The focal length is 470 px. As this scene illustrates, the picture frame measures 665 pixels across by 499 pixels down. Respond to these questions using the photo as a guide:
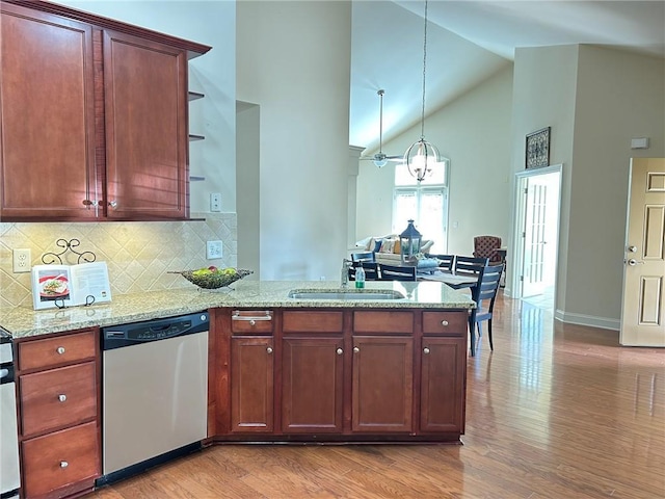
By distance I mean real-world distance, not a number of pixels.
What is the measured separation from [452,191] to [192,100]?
8.89 m

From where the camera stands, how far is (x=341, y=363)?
270 centimetres

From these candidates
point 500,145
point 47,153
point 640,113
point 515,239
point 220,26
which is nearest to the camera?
point 47,153

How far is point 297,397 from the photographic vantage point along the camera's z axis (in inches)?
107

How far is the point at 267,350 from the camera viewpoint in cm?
269

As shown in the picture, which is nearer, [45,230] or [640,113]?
[45,230]

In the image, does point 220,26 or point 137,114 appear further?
point 220,26

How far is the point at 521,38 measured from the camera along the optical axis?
21.4 ft

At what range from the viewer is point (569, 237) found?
6.02 meters

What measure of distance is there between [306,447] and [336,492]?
48cm

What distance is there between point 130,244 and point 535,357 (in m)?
3.81

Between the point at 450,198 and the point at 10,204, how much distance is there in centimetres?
1004

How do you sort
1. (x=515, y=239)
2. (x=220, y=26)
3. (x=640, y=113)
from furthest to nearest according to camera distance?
(x=515, y=239)
(x=640, y=113)
(x=220, y=26)

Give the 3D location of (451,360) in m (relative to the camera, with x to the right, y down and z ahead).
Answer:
(0.69, 0.64, 2.72)

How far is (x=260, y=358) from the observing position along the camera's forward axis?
2695 millimetres

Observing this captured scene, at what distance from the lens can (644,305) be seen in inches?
197

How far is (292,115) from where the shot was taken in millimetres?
4785

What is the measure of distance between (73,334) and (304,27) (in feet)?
12.7

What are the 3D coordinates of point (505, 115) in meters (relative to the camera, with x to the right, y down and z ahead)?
(3.66, -2.83, 9.98)

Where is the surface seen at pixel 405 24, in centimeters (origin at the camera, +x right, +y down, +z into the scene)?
(114, -351, 735)

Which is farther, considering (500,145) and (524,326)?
(500,145)

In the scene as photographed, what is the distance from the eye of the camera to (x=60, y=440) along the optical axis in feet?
7.00

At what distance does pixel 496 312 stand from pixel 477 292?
2.31 metres
